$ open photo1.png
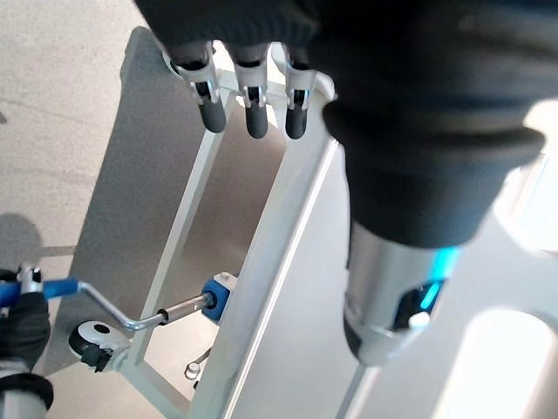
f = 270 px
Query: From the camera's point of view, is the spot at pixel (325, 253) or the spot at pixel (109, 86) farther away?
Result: spot at pixel (109, 86)
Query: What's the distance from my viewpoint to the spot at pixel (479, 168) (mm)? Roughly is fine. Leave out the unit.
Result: 54
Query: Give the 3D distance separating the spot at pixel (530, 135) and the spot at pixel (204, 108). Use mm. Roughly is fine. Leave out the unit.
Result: 153
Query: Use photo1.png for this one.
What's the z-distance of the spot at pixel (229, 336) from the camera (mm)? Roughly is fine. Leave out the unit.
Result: 342
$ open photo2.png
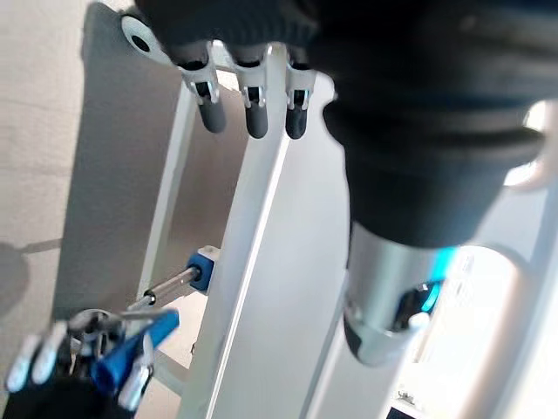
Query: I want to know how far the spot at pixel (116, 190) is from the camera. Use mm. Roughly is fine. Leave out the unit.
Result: 670
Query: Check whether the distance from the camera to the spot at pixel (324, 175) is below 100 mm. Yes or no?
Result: No.
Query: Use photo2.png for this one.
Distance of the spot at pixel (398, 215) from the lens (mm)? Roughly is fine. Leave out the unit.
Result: 65
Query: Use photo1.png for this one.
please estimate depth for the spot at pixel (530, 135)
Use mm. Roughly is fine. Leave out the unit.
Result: 53
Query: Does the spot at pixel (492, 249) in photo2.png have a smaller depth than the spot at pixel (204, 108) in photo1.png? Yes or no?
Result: No.
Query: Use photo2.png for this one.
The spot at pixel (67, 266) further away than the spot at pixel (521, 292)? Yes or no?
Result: Yes.
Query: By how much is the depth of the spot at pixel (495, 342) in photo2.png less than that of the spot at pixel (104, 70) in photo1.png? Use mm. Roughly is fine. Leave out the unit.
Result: 283
